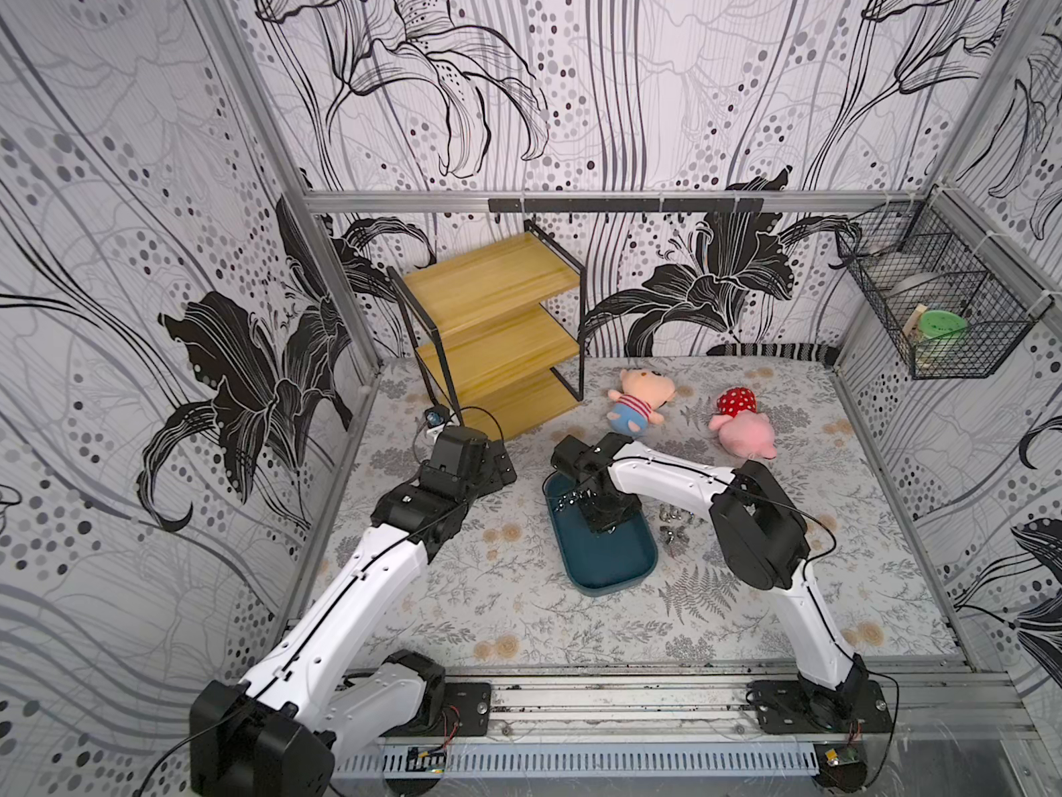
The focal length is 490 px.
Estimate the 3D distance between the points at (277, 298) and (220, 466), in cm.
31.4
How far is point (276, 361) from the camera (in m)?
0.887
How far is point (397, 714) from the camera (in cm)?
60.3
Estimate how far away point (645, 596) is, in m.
0.868
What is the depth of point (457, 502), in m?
0.588
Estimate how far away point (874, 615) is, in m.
0.840
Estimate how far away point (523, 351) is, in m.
1.027
